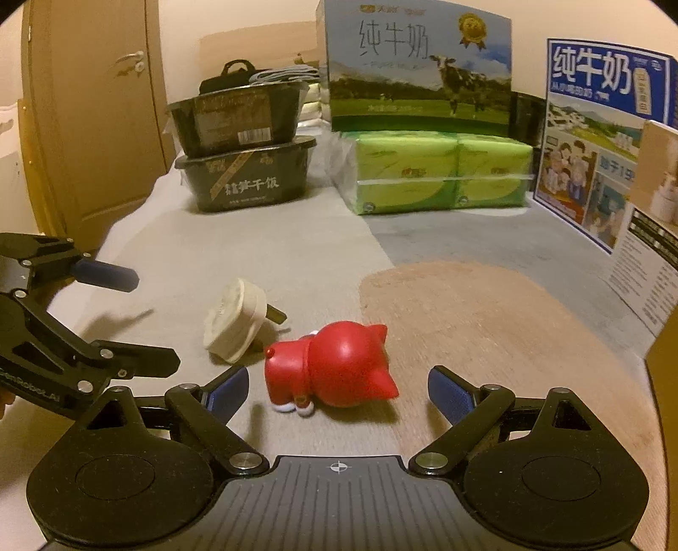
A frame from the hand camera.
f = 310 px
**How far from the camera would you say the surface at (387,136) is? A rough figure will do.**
About 33 centimetres.

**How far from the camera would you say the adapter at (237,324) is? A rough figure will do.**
About 18 centimetres.

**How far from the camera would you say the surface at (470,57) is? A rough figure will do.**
About 31 centimetres.

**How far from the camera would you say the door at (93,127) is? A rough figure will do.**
About 110 centimetres.

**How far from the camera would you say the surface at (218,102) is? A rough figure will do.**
About 32 centimetres.

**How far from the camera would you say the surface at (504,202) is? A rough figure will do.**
About 38 centimetres.

